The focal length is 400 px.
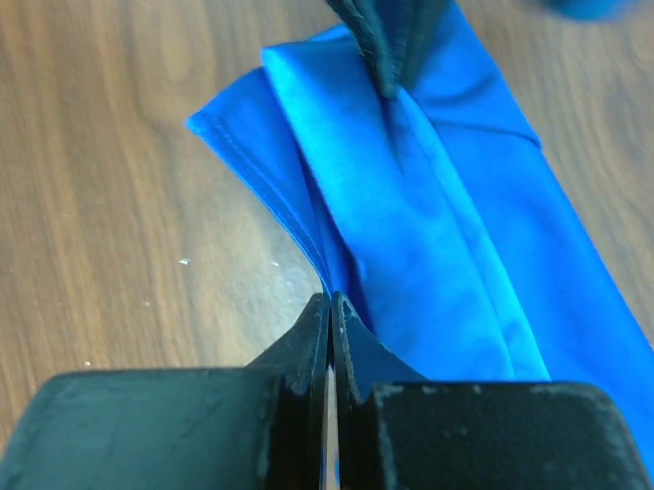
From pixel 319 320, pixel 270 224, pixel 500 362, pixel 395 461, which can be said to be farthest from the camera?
pixel 270 224

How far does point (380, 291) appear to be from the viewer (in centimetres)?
16.3

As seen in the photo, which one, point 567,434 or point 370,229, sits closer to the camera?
point 567,434

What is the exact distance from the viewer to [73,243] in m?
0.208

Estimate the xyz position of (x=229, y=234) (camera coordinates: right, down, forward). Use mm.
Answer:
(-51, -8, 194)

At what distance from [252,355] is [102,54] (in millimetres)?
169

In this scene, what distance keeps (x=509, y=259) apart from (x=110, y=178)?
0.638 ft

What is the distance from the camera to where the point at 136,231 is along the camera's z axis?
0.202 meters

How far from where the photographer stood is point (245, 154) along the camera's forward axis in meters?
0.148

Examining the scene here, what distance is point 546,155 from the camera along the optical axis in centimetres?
17.0

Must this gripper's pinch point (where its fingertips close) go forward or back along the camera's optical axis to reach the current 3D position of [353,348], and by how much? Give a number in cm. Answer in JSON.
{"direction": "back", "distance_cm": 5.9}

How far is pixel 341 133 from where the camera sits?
159 millimetres

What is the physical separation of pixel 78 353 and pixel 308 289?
0.429ft

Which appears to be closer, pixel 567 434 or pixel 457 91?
pixel 567 434

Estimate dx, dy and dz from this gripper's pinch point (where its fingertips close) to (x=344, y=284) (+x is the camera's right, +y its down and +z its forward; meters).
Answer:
(0.005, -0.005, 0.012)

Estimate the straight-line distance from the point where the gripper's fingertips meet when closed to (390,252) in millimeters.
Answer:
33

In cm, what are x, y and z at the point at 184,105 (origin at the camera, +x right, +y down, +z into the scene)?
(-7.3, -7.1, 19.5)

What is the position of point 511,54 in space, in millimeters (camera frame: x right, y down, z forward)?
(75, -84, 170)

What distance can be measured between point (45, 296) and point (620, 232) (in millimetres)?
280

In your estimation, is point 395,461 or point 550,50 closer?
point 395,461

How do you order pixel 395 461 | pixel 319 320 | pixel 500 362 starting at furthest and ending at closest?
1. pixel 500 362
2. pixel 319 320
3. pixel 395 461

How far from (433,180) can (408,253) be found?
0.110ft

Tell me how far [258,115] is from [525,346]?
0.470 feet

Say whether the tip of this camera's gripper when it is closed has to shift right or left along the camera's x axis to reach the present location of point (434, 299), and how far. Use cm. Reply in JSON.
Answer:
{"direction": "right", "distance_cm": 4.2}

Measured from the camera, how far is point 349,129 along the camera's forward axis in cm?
16.0

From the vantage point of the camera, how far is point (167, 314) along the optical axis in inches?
7.93

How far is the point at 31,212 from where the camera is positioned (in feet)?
0.693
